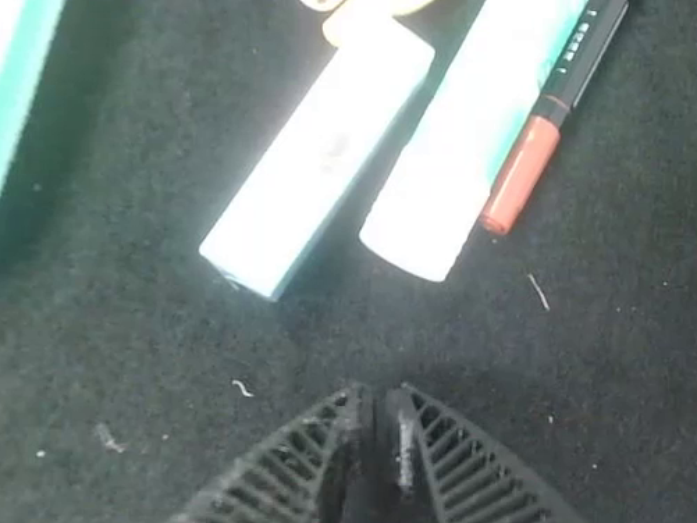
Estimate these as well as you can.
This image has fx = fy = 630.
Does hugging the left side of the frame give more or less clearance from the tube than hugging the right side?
More.
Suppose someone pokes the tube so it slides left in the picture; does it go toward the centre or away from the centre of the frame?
Toward the centre.
